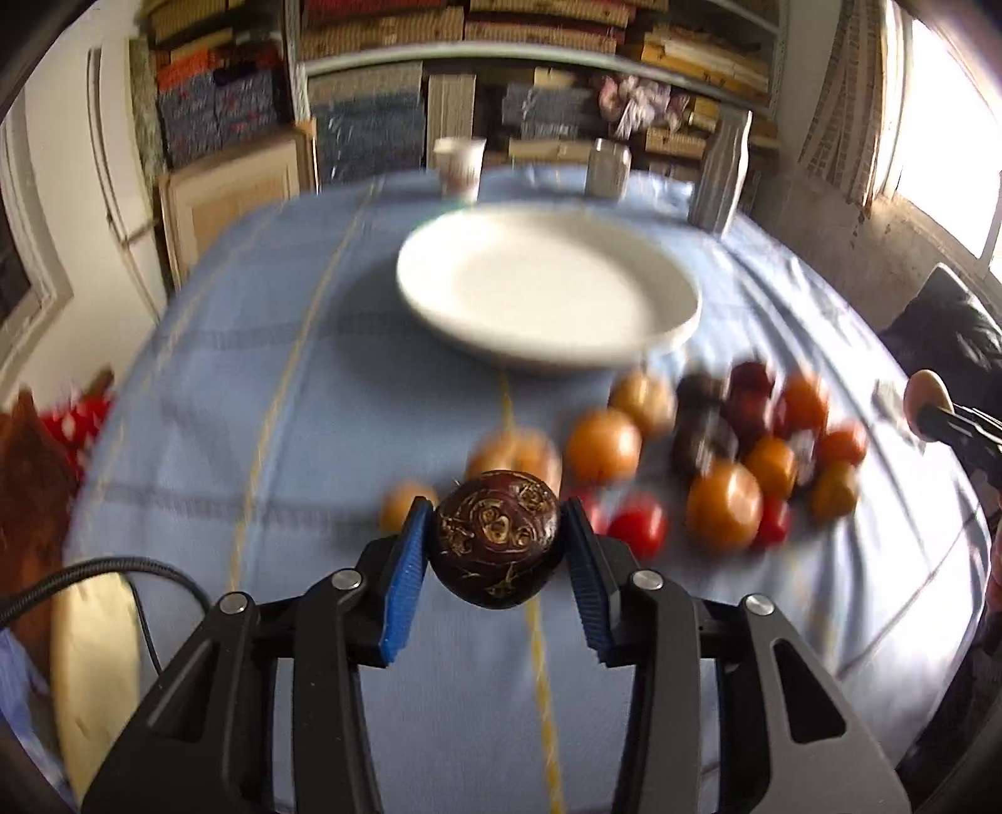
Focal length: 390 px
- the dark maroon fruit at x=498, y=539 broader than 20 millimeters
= Yes
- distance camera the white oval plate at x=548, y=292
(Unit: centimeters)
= 31.4
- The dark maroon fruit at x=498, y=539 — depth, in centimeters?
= 9.6
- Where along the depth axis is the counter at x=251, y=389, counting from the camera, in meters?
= 0.242
